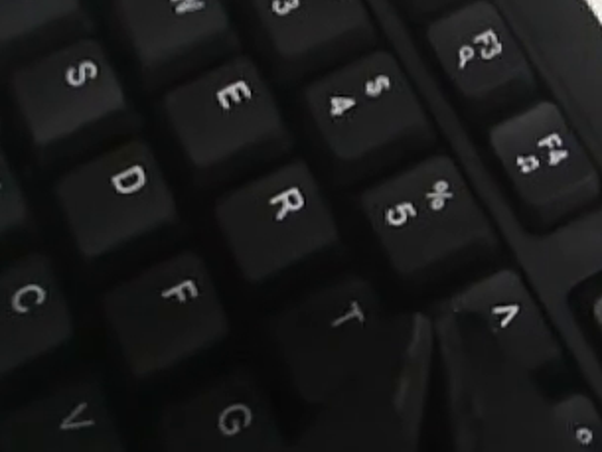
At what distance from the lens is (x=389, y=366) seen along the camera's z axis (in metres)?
0.100

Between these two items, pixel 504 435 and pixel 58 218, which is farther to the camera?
pixel 58 218

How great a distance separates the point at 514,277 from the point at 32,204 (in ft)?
0.231

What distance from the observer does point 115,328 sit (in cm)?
14.0

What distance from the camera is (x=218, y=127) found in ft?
0.476

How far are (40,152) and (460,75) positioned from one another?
2.48 inches

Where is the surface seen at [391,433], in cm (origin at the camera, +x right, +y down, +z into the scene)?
(0.8, 1.8, 8.7)

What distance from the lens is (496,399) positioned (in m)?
0.092

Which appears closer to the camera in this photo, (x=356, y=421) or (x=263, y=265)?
(x=356, y=421)

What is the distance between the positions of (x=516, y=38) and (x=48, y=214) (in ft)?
0.241

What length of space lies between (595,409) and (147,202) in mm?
69

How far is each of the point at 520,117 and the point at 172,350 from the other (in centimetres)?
5.9

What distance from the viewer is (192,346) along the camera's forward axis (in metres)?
0.137

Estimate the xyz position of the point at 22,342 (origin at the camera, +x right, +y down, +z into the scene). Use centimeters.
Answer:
(-3.8, 1.6, 14.2)

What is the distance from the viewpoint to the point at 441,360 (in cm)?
10.1

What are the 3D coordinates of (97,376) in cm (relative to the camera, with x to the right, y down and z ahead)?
(-2.7, 2.0, 13.9)

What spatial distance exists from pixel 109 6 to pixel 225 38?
0.020 m

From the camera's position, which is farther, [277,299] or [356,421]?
[277,299]

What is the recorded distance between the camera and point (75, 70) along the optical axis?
15.2 centimetres

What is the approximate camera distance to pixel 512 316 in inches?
5.13

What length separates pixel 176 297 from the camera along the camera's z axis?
139mm
